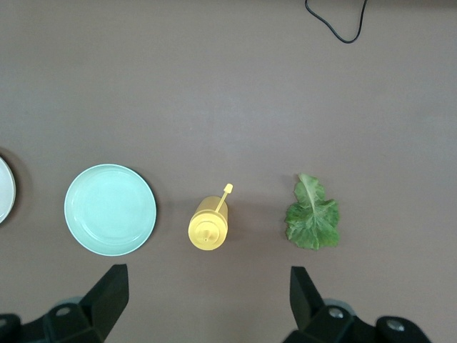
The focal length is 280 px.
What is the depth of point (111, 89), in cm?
58.9
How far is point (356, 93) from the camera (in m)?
0.576
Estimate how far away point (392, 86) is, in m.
0.573
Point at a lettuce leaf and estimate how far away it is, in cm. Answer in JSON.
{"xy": [313, 217], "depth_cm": 57.4}
